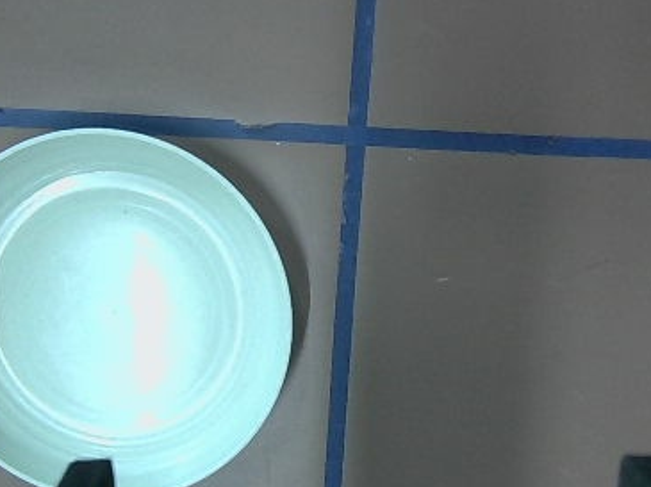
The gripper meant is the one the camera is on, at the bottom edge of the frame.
(1) If I wanted my jaws lined up with the plate at pixel (x=104, y=313), how far would I slide sideways?
Solution: Left 12.6 cm
(2) How far forward until the jaws are level with the plate at pixel (x=104, y=313)?
Solution: 28.4 cm
